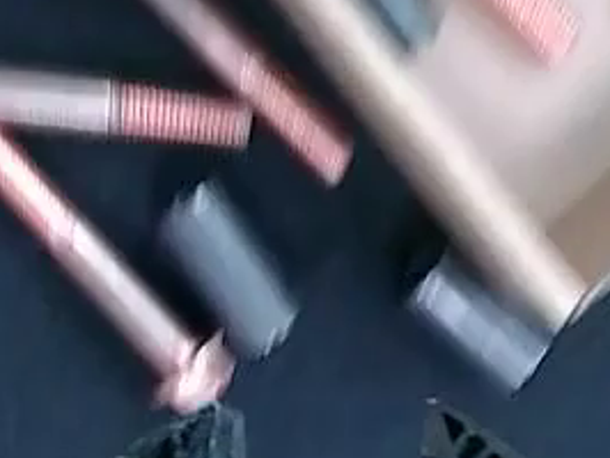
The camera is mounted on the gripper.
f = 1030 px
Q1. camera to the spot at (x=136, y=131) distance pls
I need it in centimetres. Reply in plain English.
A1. The estimated depth of the spot at (x=136, y=131) from the camera is 22.6 cm.

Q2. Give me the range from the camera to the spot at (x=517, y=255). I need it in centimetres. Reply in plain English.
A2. Along the camera's viewing axis, the spot at (x=517, y=255) is 21.1 cm out.

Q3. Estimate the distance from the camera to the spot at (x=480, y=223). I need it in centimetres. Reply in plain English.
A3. The z-distance from the camera to the spot at (x=480, y=223) is 21.5 cm.

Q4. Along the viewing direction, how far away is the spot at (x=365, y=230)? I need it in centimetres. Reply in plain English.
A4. Measured from the camera, the spot at (x=365, y=230) is 23.9 cm away.

